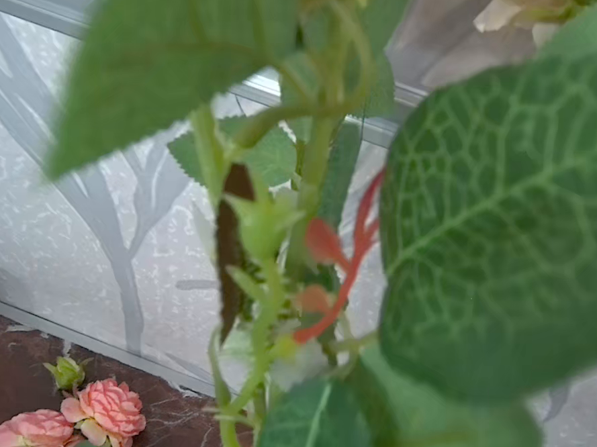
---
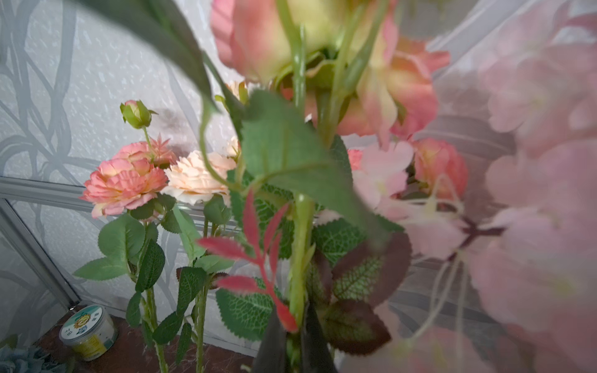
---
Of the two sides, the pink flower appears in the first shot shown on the left.
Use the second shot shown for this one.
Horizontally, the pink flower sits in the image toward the left.
